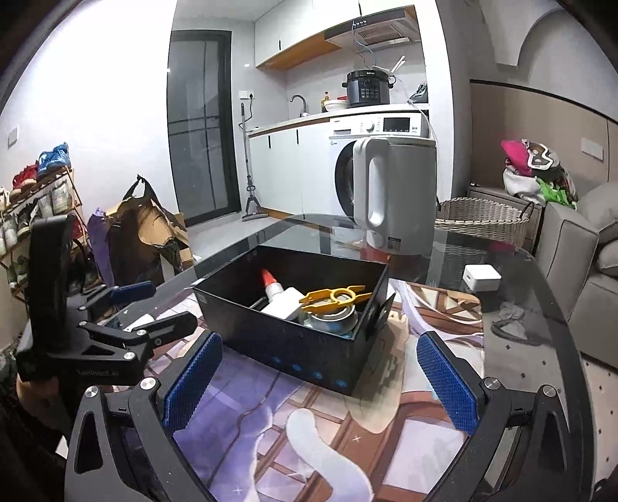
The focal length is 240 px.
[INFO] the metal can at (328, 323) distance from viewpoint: 22.5 centimetres
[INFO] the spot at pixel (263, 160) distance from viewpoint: 201.2 centimetres
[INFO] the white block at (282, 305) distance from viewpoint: 25.8 centimetres
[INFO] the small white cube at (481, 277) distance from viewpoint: 30.4 centimetres
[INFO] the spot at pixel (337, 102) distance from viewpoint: 126.8 centimetres
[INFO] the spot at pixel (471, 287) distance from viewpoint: 31.4 centimetres
